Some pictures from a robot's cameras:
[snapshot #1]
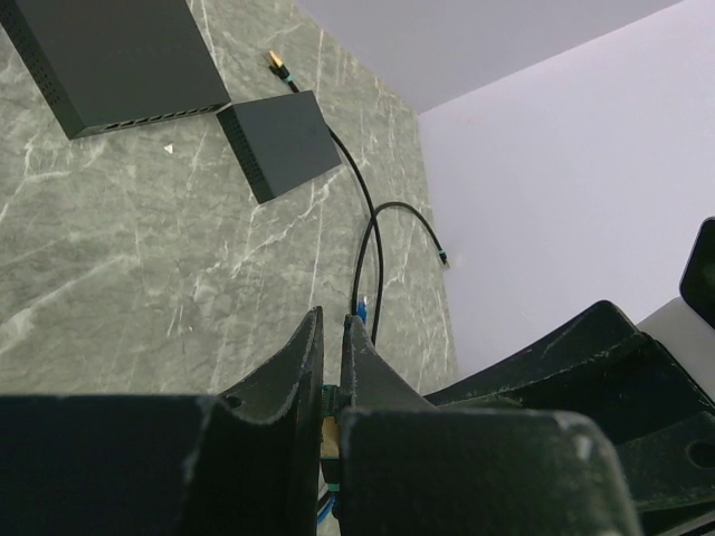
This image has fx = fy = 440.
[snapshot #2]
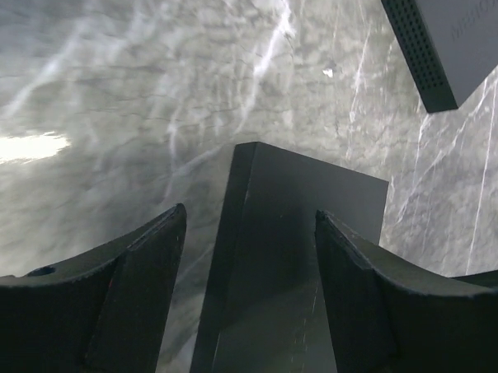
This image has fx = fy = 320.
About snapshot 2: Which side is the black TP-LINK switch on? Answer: right
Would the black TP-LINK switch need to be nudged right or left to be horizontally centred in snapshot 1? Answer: right
